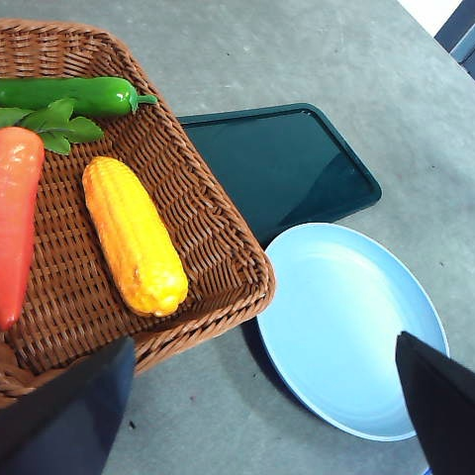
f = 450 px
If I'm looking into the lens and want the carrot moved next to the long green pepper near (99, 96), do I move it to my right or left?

Left.

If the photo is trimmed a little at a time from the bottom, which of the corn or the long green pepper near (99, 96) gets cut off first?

The corn.

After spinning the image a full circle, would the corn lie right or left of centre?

Left.

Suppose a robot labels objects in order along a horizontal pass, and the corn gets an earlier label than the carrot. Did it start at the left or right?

Right.

